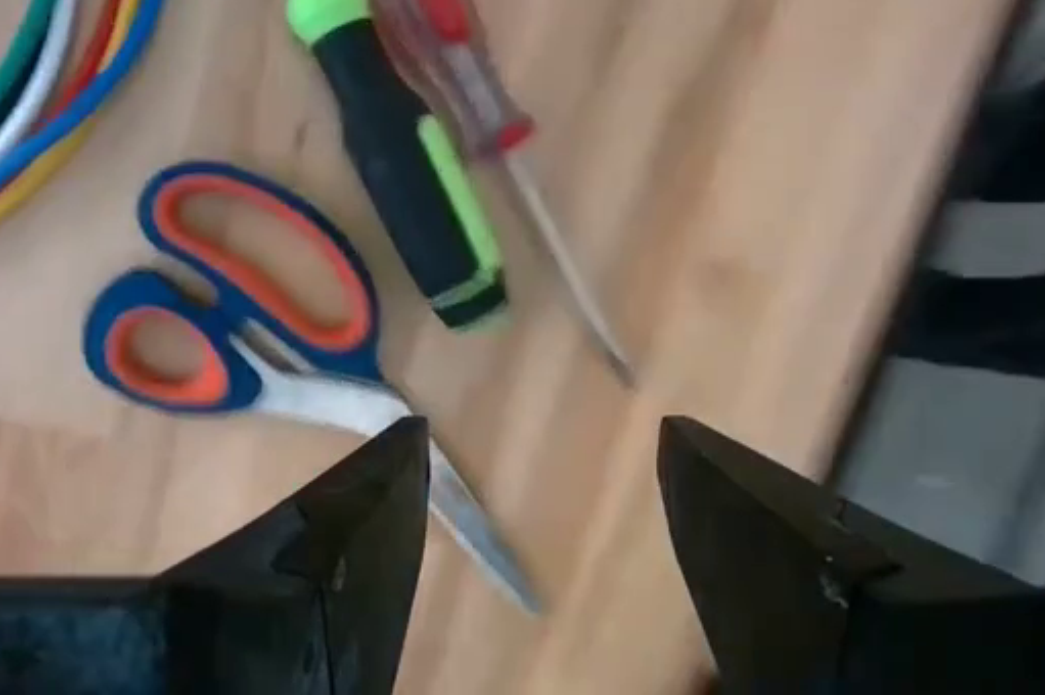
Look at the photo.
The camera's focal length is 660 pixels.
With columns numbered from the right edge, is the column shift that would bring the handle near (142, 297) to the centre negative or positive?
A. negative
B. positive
A
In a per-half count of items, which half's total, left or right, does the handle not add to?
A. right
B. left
A
